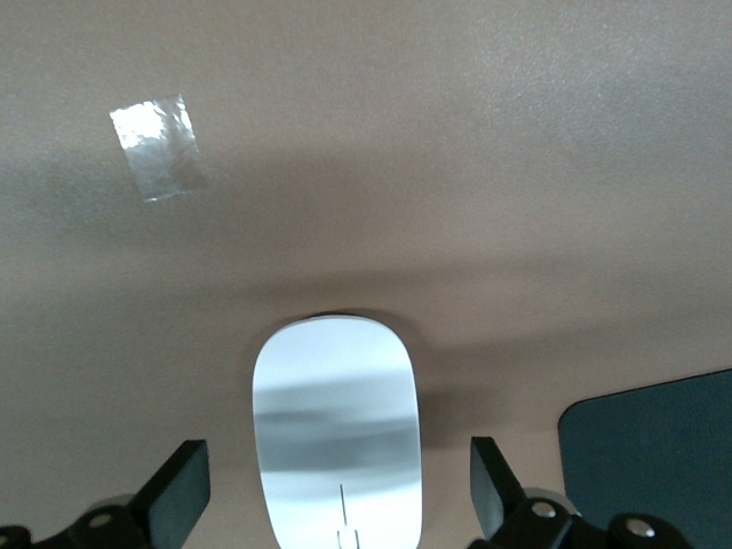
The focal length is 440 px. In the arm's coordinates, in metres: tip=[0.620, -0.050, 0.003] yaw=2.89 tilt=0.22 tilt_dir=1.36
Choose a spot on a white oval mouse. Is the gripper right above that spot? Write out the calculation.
White oval mouse: pixel (336, 418)
Going straight down, the gripper lands at: (341, 447)
Gap right in the picture ≈ -0.002 m
Gap up in the picture ≈ 0.014 m
Picture right, in the arm's axes = (cos(yaw), sin(yaw)) = (cos(2.89), sin(2.89)) = (-0.969, 0.249)
Picture up, in the arm's axes = (-sin(yaw), cos(yaw)) = (-0.249, -0.969)
Move = gap right × picture right + gap up × picture up = -0.002 × (-0.969, 0.249) + 0.014 × (-0.249, -0.969) = (-0.002, -0.014) m
Target = tip + move = (0.620, -0.050) + (-0.002, -0.014) = (0.618, -0.064) m
Distance to move = √((-0.002)² + (-0.014)²) = 0.014 m
Lined up (within 0.02 m)? 0.014 < 0.02, so yes
